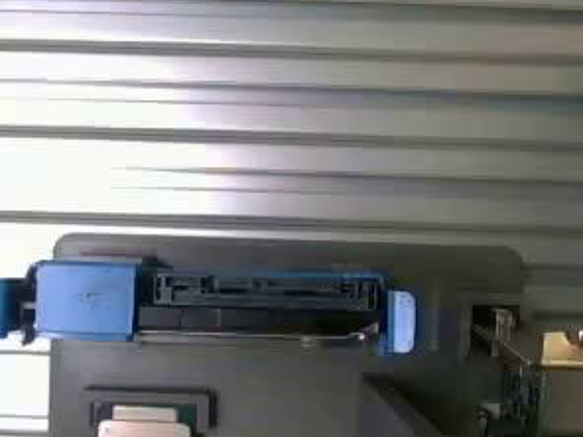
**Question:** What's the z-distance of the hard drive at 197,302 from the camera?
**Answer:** 20.7 cm

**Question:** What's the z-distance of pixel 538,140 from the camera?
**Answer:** 37.6 cm

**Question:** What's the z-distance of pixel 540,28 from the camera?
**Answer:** 37.8 cm

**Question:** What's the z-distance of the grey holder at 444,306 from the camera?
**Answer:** 36.2 cm

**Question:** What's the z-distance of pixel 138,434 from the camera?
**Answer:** 33.6 cm

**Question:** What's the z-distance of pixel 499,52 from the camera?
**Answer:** 37.7 cm

